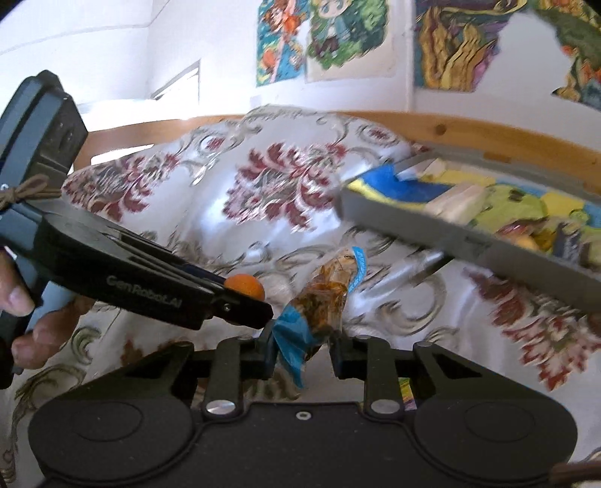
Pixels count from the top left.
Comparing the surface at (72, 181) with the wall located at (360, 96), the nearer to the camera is the surface at (72, 181).
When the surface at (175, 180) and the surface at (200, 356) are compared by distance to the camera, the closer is the surface at (200, 356).
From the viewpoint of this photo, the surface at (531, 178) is 305 millimeters away.
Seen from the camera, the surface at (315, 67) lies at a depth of 608 millimeters.
